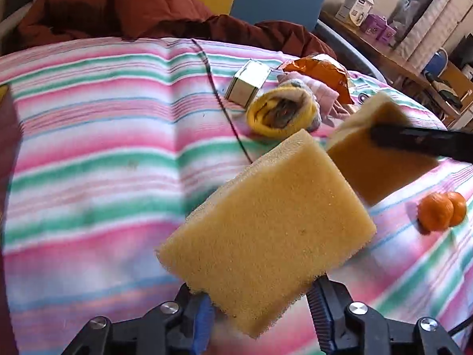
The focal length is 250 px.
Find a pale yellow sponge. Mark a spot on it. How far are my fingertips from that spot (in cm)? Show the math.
Where the fingertips would meet: at (263, 259), depth ~ 13.1 cm
Pale yellow sponge: at (268, 236), depth ~ 9.7 cm
Ahead = object depth - fingertip depth = 9.7 - 13.1 = -3.4 cm
Right of the fingertips ~ 0.2 cm
Down from the fingertips ~ -1.8 cm
Distance = sqrt(ahead**2 + right**2 + down**2) = sqrt((-3.4)**2 + 0.2**2 + (-1.8)**2) = 3.9 cm
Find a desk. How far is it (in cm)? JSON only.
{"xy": [107, 140], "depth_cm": 16.8}
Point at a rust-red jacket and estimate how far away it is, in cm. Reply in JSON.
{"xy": [140, 4], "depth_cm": 24.5}
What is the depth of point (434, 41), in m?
1.064
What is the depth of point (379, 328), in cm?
6.4
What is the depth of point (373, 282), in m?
0.182
